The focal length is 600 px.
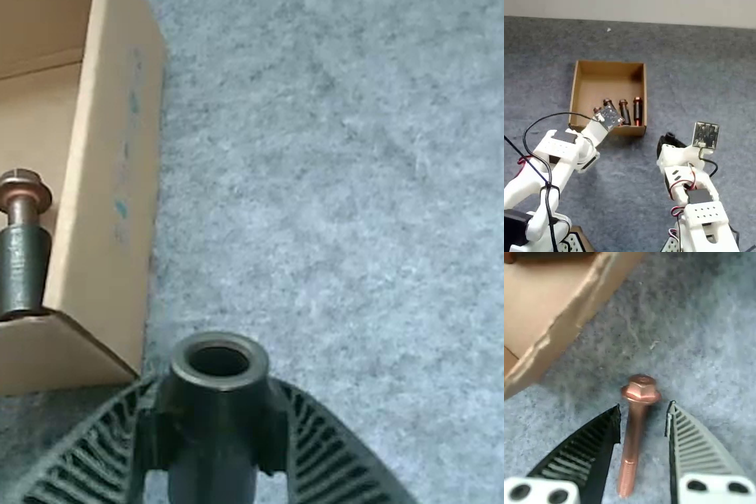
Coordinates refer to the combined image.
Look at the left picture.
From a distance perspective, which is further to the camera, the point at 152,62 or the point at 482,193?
the point at 152,62

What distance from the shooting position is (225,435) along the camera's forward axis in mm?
109

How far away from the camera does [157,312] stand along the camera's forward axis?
0.634ft

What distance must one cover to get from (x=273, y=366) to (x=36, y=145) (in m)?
0.142

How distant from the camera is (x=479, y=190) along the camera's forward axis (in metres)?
0.186

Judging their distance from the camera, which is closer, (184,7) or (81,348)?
(81,348)

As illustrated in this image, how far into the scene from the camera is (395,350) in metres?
0.167

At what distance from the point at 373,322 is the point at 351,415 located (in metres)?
0.028

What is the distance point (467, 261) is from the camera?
17.5 centimetres

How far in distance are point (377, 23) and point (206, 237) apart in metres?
0.109

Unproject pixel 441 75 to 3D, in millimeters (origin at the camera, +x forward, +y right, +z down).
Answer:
(214, 67, -62)

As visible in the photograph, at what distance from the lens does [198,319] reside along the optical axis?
0.188 metres

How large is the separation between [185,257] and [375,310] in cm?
6.6

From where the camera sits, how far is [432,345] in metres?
0.165

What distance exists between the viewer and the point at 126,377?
0.586ft

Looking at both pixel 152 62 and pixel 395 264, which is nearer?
pixel 395 264

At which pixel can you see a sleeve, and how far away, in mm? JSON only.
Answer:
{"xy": [212, 479], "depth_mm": 113}

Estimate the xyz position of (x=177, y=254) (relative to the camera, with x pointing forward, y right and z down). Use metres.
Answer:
(0.203, -0.025, 0.001)
